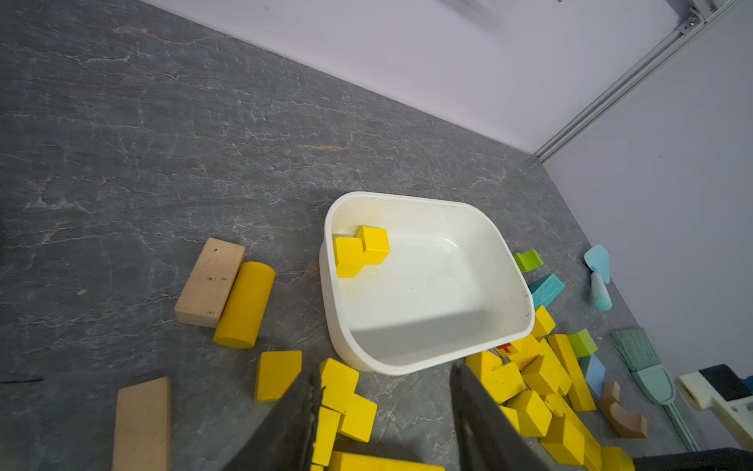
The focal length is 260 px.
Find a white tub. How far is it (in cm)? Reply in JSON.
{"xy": [448, 281], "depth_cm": 35.5}
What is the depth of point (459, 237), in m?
0.383
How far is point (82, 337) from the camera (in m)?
0.179
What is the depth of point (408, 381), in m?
0.267
